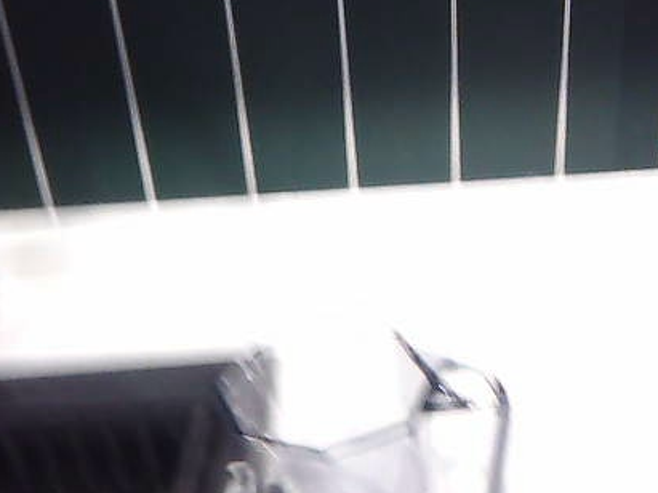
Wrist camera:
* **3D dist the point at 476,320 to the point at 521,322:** 28mm.
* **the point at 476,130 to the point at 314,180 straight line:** 125mm.
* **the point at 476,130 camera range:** 533mm.
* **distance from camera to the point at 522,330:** 470mm.
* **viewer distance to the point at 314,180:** 549mm.
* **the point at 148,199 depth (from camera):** 553mm.
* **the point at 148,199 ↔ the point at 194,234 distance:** 45mm.
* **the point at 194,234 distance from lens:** 552mm.
